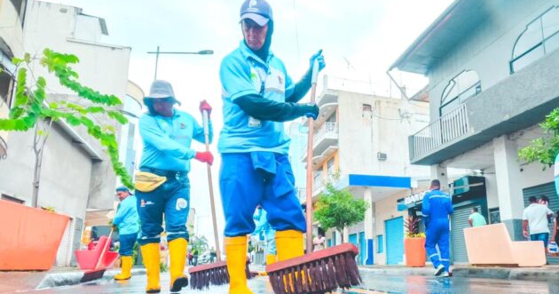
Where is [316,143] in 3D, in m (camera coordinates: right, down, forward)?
(2.79, -0.26, 34.71)

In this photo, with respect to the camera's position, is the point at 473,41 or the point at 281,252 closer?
the point at 281,252

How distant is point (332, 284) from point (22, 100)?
5.98 metres

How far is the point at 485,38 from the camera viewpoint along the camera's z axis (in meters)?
15.6

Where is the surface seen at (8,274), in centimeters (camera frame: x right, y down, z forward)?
(-330, 155, 572)

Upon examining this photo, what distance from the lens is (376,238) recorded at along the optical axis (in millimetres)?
28330

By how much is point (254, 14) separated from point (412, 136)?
648 inches

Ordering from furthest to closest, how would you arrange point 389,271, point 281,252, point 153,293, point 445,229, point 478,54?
point 478,54
point 389,271
point 445,229
point 153,293
point 281,252

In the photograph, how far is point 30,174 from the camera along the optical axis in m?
15.9

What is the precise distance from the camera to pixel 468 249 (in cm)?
1011

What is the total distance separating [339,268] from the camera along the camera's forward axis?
7.81ft

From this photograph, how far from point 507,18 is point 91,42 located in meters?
21.7

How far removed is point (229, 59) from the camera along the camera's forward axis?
3205 mm

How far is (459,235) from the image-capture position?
18060 mm

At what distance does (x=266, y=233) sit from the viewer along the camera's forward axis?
11.9 metres

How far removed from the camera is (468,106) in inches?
585

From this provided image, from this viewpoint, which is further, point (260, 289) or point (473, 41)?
point (473, 41)

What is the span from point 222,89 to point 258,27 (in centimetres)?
50

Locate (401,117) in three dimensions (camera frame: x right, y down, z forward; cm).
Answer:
(881, -211, 3298)

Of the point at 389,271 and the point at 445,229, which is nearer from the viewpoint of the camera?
the point at 445,229

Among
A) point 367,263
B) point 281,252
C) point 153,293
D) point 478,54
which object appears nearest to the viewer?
point 281,252

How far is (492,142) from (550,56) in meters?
3.92

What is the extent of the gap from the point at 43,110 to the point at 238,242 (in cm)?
504
